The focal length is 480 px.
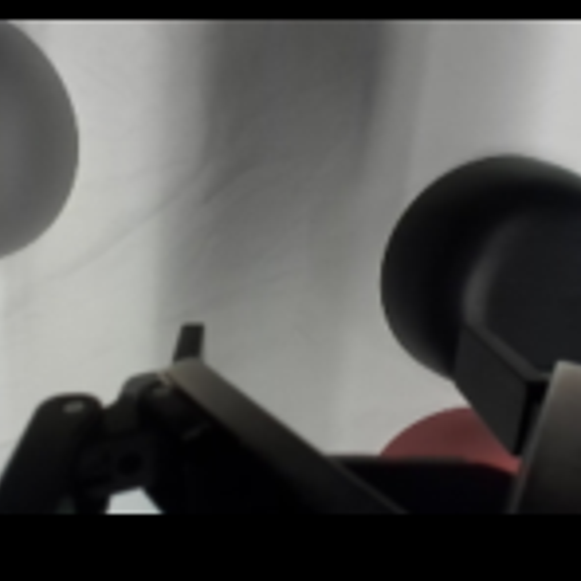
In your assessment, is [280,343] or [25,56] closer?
[25,56]

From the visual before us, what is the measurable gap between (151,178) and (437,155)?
20.2 centimetres

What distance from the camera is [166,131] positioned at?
31.0cm

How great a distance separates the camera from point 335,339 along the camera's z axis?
1.219 ft

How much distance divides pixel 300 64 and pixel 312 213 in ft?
0.33

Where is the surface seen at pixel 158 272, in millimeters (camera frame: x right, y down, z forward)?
(-95, -13, 336)

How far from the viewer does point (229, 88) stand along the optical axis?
1.016ft

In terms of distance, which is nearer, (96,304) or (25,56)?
(25,56)

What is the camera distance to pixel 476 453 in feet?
1.22

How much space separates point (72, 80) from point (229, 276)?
16.9cm

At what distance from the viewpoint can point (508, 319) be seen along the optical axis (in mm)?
322

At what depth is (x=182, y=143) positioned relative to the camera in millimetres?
314

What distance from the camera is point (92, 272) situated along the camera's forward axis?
1.076 ft

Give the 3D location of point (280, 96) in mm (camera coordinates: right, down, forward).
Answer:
(-7, -131, 317)

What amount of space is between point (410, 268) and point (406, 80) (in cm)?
12.8

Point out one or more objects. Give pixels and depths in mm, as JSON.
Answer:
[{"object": "black bowl", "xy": [512, 268], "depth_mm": 316}]

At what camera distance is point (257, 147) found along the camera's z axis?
1.060 ft

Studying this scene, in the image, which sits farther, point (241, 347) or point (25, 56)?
point (241, 347)
